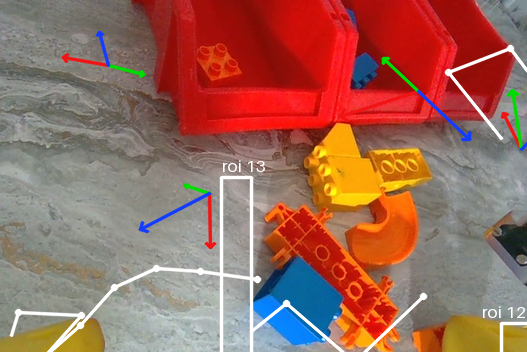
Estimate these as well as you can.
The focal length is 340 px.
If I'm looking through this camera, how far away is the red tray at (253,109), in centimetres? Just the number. 22.7
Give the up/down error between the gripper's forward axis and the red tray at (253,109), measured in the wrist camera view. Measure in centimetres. up: 3.4
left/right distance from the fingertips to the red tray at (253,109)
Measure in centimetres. left: 1.2
